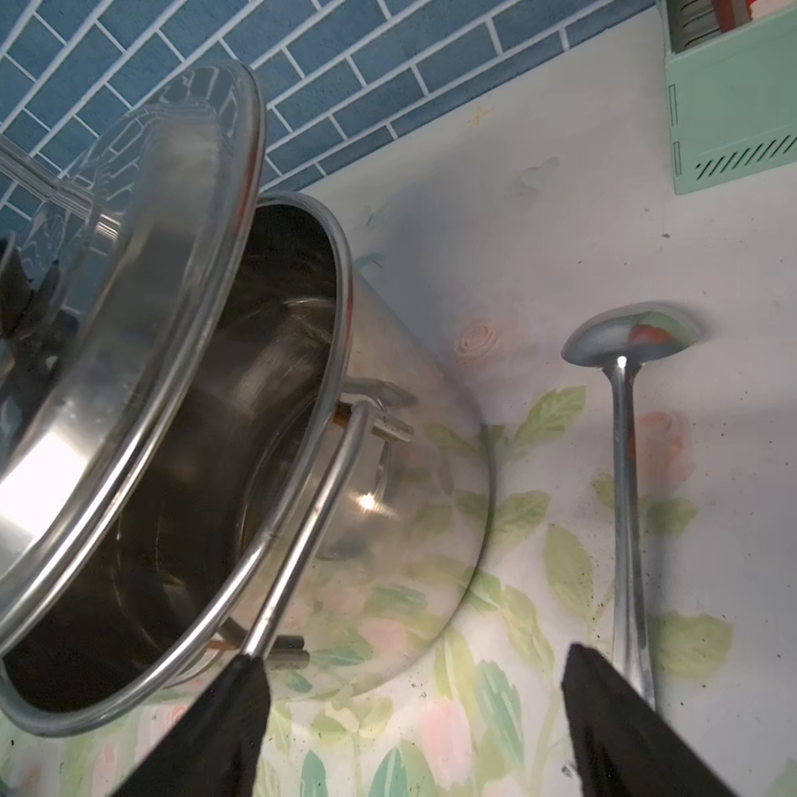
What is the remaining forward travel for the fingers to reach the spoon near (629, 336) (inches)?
8 inches
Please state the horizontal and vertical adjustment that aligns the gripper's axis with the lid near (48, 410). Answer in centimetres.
Left by 12 centimetres / up by 2 centimetres
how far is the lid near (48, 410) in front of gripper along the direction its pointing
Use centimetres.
7 centimetres
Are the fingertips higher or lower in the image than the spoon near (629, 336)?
Lower
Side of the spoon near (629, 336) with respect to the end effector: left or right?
Right
